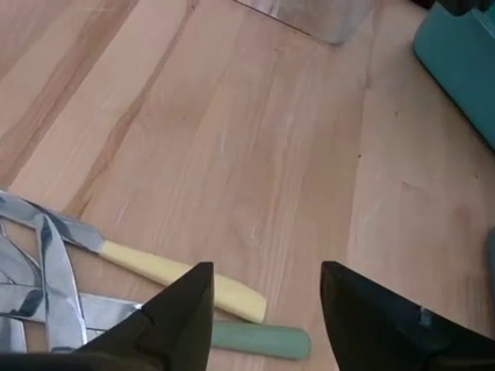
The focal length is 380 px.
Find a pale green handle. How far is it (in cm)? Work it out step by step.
Pixel: (256, 339)
Opposite edges: (259, 355), (263, 325)
Apparent size = sqrt((263 - 259)^2 + (355 - 325)^2) = 30 px
Physical size: about 1.8 cm
Distance = focal length * physical size / apparent size = 380 * 1.8 / 30 = 22.8 cm
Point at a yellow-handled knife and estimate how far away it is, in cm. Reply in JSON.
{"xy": [135, 259], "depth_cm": 22.9}
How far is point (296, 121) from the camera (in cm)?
32.7
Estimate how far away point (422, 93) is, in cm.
40.3
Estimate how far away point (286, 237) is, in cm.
27.2
